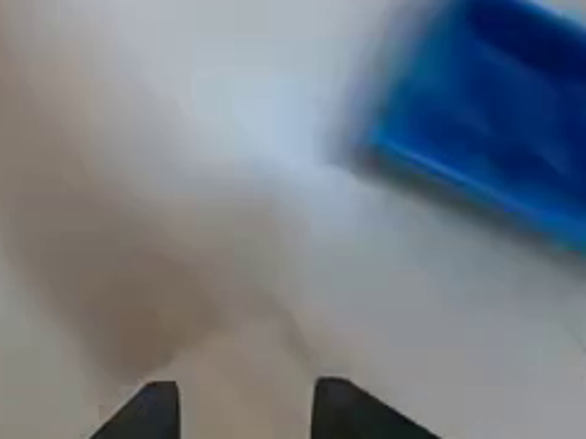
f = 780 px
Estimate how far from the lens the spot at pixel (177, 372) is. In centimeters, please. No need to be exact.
That's 15 centimeters.

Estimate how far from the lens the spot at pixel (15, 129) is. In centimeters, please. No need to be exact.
That's 15 centimeters.

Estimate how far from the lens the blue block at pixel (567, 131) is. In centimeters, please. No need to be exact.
That's 15 centimeters.

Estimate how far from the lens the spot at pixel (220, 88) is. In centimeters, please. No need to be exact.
That's 15 centimeters.

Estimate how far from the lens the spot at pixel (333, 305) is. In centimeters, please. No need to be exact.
That's 15 centimeters.

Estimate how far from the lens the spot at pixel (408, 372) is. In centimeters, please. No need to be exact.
That's 15 centimeters.

